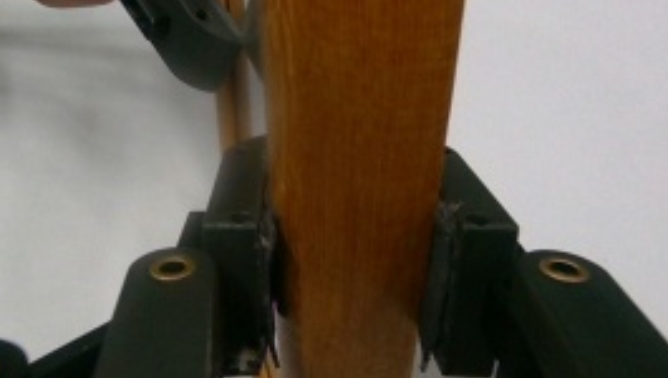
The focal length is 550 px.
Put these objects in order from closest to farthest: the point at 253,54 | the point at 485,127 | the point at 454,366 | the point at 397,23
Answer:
the point at 397,23, the point at 454,366, the point at 253,54, the point at 485,127

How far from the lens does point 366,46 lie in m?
0.063

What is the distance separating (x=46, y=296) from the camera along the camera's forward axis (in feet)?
0.729

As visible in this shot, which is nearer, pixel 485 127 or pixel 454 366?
pixel 454 366

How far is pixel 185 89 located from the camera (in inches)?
11.98

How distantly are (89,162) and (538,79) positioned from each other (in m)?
0.259

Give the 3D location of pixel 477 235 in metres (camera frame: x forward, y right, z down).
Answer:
(0.075, 0.019, 0.006)

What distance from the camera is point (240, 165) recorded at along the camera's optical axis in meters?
0.092

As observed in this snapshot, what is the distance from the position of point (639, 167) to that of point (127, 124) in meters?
0.270

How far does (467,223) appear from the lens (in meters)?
0.077

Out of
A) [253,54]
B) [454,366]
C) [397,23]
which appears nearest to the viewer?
[397,23]

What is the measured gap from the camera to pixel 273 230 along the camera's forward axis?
0.264 feet

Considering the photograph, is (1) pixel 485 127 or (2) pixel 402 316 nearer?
(2) pixel 402 316

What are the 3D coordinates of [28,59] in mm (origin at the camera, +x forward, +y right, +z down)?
(309, -183, -78)

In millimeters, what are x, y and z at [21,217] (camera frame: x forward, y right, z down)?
(244, -146, 14)

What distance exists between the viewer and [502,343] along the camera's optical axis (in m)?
0.077

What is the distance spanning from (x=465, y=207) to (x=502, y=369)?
0.022 m

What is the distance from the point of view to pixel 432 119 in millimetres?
71

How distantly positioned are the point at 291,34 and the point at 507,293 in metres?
0.044

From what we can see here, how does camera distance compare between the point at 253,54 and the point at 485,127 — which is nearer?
the point at 253,54

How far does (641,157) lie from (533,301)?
0.274 m

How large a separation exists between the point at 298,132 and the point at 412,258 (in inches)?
1.04

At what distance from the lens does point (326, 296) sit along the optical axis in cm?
8.2
